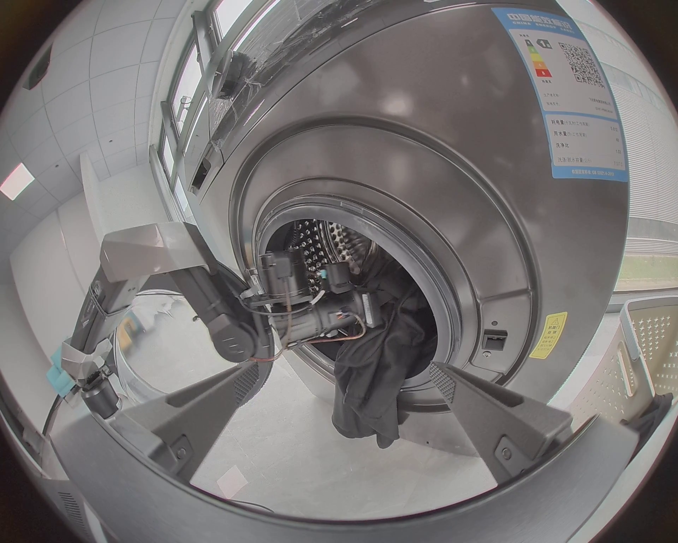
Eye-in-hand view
[request] Is it pixel (403, 422) or pixel (448, 248) that's closer to the camera? Reply in plain English.
[reply] Pixel (448, 248).
[request] Is pixel (279, 401) less than 2000 millimetres away from where the picture was taken? Reply YES or NO.
[reply] YES
[request] How far is pixel (282, 233) from where the picture was taken? Reply in plain English.
[reply] 260 millimetres or so.
[request] Please identify which of pixel (258, 244) and pixel (220, 233) is nearest the camera. Reply in plain English.
[reply] The nearer one is pixel (258, 244).
[request] how far pixel (448, 248) from pixel (282, 233)
Reply in plain English.
[reply] About 217 millimetres.
[request] how far is pixel (409, 407) from pixel (258, 244) in real life
Reply in plain English.
[reply] I get 376 millimetres.
